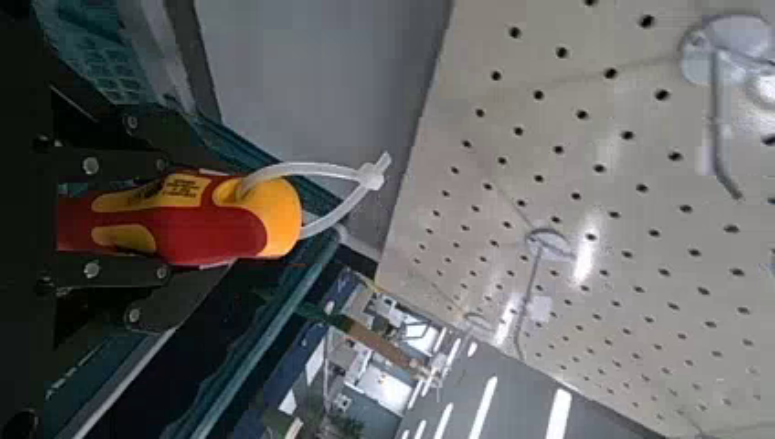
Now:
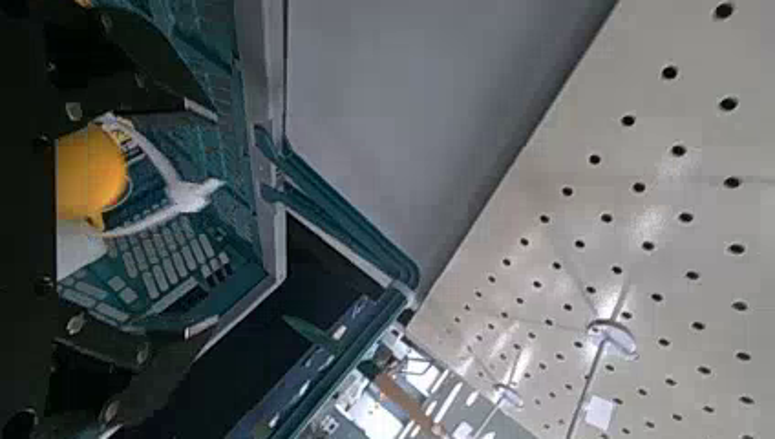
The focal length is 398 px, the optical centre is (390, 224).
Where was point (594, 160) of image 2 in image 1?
[496, 76]
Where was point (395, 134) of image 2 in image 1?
[321, 92]
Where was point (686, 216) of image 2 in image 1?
[581, 114]
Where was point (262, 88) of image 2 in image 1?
[156, 55]
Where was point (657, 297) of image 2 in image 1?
[575, 196]
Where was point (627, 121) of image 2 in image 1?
[514, 33]
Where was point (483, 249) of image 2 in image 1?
[422, 187]
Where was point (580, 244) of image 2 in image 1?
[502, 161]
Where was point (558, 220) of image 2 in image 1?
[478, 143]
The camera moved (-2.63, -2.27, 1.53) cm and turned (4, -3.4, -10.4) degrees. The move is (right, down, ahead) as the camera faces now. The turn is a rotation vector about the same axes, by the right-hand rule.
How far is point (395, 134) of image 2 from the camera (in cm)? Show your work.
Same point in image 1: (321, 92)
Lens distortion: small
Corrected for the turn = (321, 92) rotated by (-4, 3.4, 10.4) degrees = (368, 115)
Shift in x = 368 − 395 = -27 px
Pixels from centre = 368 − 390 = -22 px
Depth = (focal length × move right − pixels from centre × move ahead) / shift = (398 × (-2.63) − (-22) × 1.53) / (-27) = (-1046.74 − (-33.66)) / (-27) = -1013.08 / (-27) = 37.5 cm
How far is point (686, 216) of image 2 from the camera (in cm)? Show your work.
Same point in image 1: (581, 114)
Lens distortion: small
Corrected for the turn = (581, 114) rotated by (-4, 3.4, 10.4) degrees = (623, 179)
Shift in x = 623 − 686 = -63 px
Pixels from centre = 623 − 390 = 233 px
Depth = (focal length × move right − pixels from centre × move ahead) / shift = (398 × (-2.63) − 233 × 1.53) / (-63) = (-1046.74 − 356.49) / (-63) = -1403.23 / (-63) = 22.3 cm
